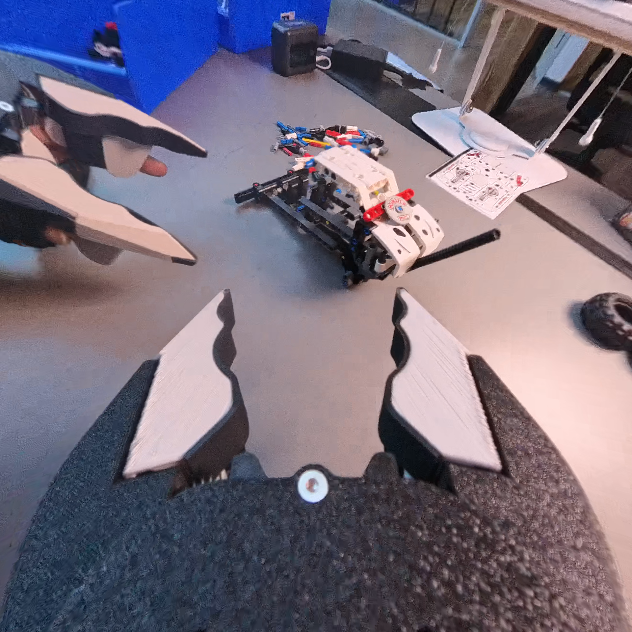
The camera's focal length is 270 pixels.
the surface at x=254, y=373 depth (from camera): 0.21 m
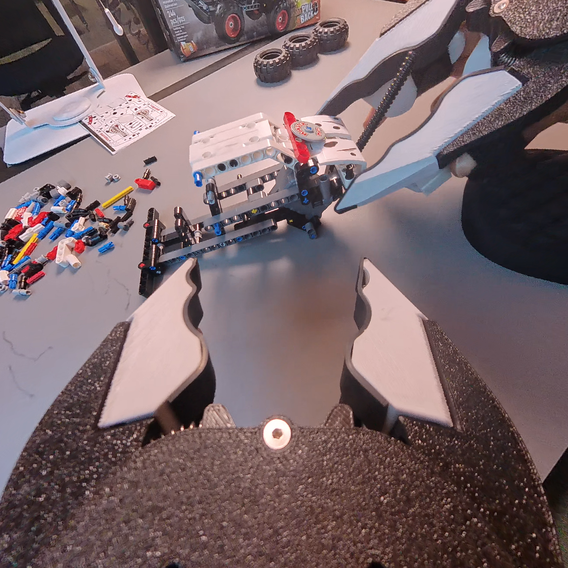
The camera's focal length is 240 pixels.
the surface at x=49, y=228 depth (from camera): 0.27 m
